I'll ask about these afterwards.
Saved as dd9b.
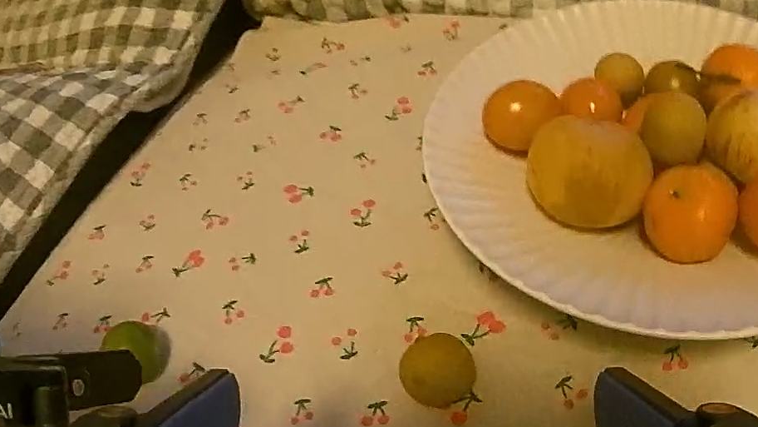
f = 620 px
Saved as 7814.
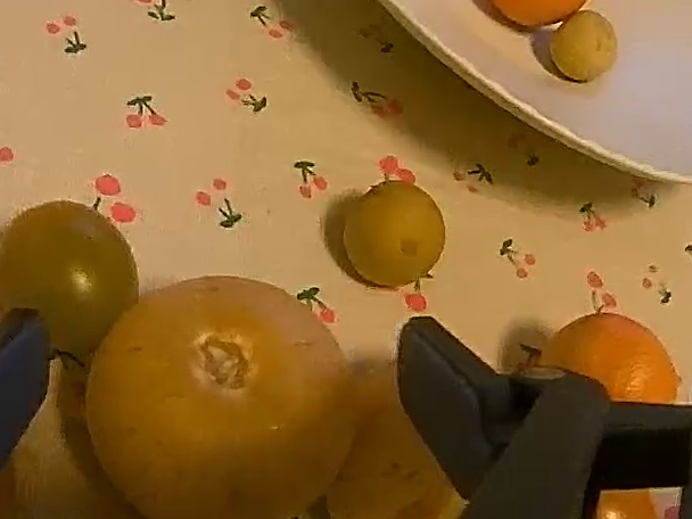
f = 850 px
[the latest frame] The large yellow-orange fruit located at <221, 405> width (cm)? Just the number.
5
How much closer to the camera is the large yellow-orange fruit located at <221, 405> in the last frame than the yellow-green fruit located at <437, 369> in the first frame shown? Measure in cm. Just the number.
8
